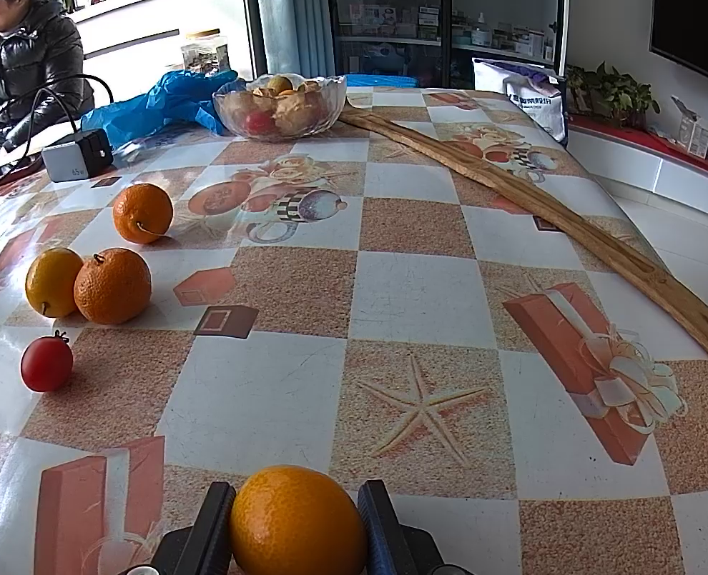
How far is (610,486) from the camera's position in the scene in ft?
0.40

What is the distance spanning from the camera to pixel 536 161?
0.34 meters

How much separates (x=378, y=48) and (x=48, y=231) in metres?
1.69

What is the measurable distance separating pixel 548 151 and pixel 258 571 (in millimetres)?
396

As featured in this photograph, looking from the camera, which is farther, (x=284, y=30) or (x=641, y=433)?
(x=284, y=30)

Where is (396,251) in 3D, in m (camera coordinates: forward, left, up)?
(0.228, -0.022, 0.019)

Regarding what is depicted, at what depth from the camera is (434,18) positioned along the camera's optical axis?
1.53 metres

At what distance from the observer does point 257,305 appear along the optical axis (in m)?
0.19

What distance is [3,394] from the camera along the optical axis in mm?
149

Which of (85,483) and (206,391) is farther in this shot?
(206,391)

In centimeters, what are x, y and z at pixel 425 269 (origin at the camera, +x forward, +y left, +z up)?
(21.6, -3.5, 0.9)

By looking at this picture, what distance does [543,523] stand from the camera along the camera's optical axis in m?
0.11

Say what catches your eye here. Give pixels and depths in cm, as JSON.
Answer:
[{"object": "long wooden stick", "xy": [580, 229], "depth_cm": 23.7}]

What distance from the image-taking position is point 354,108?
0.44 m

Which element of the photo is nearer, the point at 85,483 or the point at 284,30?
the point at 85,483

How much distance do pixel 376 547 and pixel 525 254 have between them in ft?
0.62

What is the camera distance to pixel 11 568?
8.8 cm

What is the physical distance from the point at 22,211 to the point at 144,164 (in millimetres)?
122
